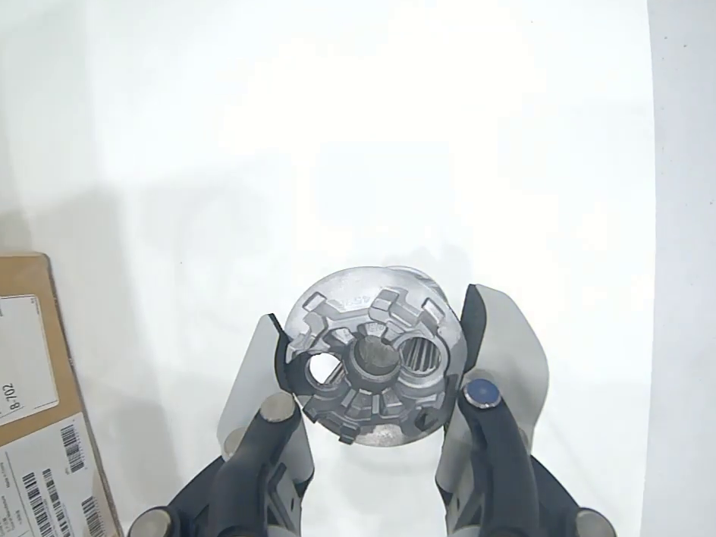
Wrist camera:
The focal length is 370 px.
[request] In terms of depth, which comes first from the camera: the cardboard box or the toothed metal hub?
[reply] toothed metal hub
[request] Width across the toothed metal hub, please. In millimetres, please. A rough figure will do. Leave out the unit.
[reply] 48
[request] Give the 3D distance separating the cardboard box @ (x=17, y=528) and the toothed metal hub @ (x=388, y=325). In millimetres, please. A rough figure will do. Leave out the unit.
[reply] 272
